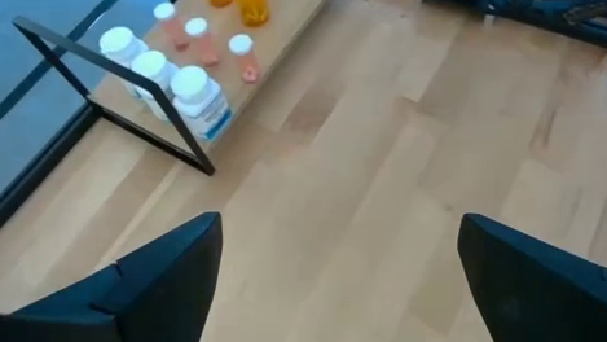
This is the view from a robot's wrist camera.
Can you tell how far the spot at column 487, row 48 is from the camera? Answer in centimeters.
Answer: Somewhere near 57 cm.
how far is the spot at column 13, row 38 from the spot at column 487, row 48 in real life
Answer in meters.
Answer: My estimate is 2.18 m.
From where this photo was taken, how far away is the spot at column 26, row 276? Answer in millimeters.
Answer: 496 mm, roughly.
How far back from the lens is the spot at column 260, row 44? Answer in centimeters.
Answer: Around 56 cm.
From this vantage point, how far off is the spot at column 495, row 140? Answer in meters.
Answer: About 0.51 m.
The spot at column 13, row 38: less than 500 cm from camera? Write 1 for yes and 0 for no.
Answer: 1
